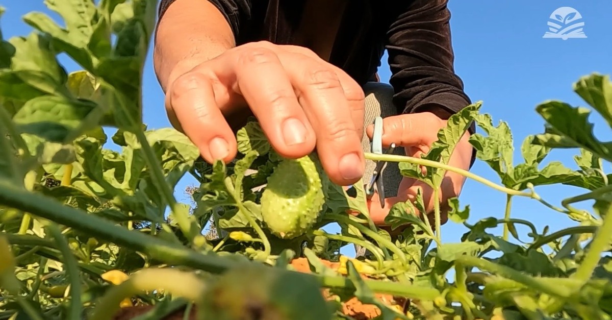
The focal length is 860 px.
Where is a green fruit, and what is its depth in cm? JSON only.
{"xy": [293, 197], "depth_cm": 46.5}
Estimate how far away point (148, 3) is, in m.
0.352
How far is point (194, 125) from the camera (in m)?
0.480
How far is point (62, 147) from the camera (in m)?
0.338
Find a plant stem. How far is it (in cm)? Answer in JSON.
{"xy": [444, 168], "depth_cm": 49.4}
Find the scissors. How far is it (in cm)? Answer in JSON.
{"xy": [379, 164], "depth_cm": 65.3}
